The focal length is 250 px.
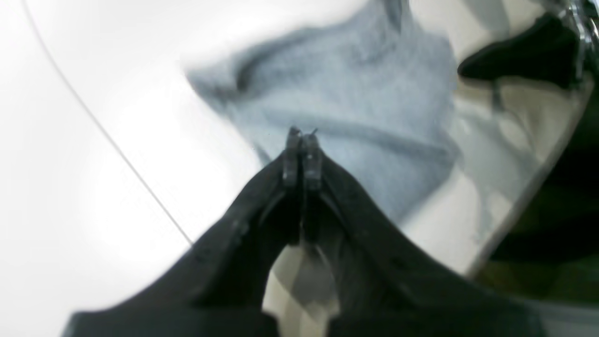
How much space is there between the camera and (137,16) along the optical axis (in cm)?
21.4

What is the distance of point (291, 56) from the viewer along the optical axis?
246mm

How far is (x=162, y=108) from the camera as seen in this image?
208mm

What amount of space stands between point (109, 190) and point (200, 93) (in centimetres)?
10.2

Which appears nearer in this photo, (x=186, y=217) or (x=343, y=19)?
(x=186, y=217)

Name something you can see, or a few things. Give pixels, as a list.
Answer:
- t-shirt (355, 94)

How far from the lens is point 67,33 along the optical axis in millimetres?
195

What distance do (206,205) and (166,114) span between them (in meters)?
0.082

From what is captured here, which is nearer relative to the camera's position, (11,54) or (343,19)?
(11,54)

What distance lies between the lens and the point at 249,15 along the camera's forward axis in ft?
0.805

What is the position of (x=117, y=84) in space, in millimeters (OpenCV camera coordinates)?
(-149, -69, 201)

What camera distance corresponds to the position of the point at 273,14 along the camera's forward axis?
0.827 ft

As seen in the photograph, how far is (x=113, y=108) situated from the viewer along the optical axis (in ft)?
0.646

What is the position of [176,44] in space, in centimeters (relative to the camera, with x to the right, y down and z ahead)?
(-11.2, -11.1, 22.1)

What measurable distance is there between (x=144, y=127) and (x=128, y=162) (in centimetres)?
3.0

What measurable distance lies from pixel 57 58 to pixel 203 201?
0.155m

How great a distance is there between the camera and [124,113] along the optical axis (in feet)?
0.652
